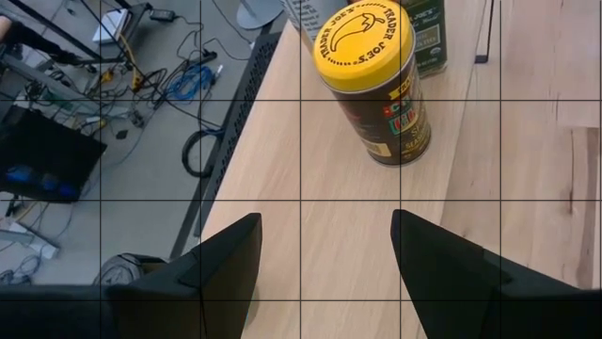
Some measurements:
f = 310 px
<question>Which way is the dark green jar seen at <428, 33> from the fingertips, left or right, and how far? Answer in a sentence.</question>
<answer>Compared with the fingertips, the dark green jar seen at <428, 33> sits off to the side by 0.072 meters right.</answer>
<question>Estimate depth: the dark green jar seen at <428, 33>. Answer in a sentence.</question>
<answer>The depth of the dark green jar seen at <428, 33> is 0.200 meters.</answer>
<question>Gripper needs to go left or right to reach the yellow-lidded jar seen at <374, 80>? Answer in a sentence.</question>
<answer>The yellow-lidded jar seen at <374, 80> is positioned to the gripper's right.</answer>
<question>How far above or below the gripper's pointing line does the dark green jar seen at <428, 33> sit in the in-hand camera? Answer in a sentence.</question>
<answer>In gripper coordinates, the vertical delta from the gripper's pointing axis to the dark green jar seen at <428, 33> is 0.073 meters up.</answer>
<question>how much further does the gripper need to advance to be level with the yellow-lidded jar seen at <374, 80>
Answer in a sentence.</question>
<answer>The approach-axis offset between the TCP and the yellow-lidded jar seen at <374, 80> is 0.051 meters.</answer>
